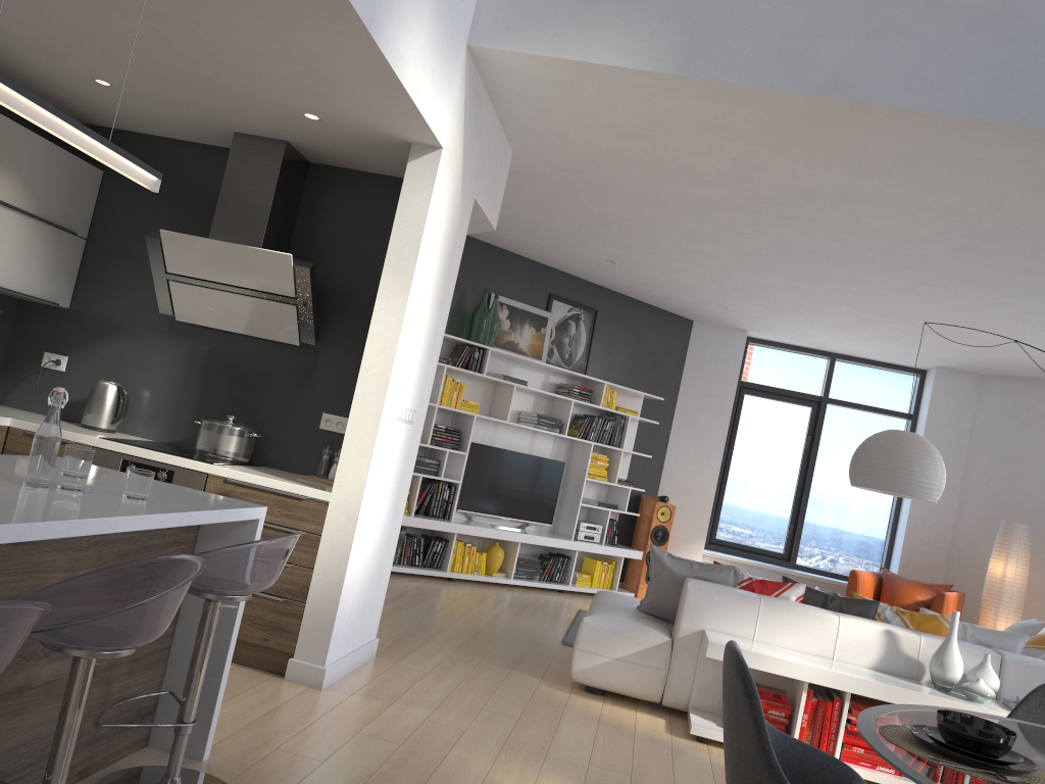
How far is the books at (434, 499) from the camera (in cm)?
787.9
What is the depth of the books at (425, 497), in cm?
781.6
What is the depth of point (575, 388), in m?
8.732
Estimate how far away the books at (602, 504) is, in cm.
902.1
